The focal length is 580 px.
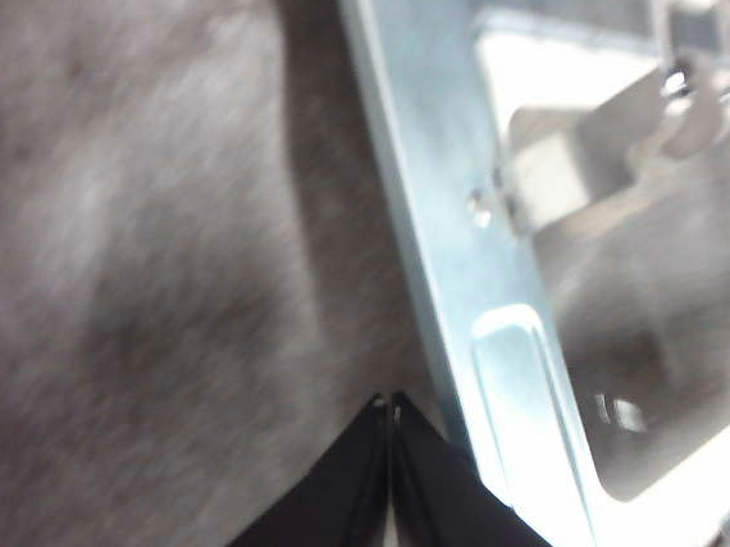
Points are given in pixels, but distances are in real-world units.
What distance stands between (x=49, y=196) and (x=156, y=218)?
1.9 cm

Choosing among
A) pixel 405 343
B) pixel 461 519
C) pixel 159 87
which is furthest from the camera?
pixel 405 343

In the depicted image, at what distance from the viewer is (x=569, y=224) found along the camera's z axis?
185mm

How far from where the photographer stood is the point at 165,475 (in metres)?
0.117

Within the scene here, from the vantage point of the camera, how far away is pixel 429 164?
12.1cm

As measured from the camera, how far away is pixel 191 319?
0.405 ft

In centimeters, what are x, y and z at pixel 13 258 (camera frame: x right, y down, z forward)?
(-6.2, -0.3, 10.7)

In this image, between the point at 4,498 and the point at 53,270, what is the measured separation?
0.130ft

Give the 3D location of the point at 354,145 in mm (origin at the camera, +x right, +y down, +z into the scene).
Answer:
(-3, -34, 154)

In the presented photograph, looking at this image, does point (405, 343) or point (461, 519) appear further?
point (405, 343)

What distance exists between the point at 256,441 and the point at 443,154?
0.244 feet

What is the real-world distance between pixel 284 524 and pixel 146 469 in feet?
0.146

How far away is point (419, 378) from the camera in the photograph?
154 millimetres

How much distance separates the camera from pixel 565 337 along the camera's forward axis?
0.584 feet

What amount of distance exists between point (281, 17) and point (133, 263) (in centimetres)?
7.2

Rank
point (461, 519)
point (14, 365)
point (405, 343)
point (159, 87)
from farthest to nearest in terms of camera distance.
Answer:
point (405, 343) > point (159, 87) > point (14, 365) > point (461, 519)

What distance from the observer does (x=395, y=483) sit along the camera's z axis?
0.111 metres

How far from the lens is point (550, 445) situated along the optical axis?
126 millimetres

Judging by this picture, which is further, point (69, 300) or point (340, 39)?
point (340, 39)

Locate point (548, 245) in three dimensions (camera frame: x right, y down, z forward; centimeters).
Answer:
(5.7, -0.9, 17.9)

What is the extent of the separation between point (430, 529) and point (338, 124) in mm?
104

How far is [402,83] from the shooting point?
121 mm
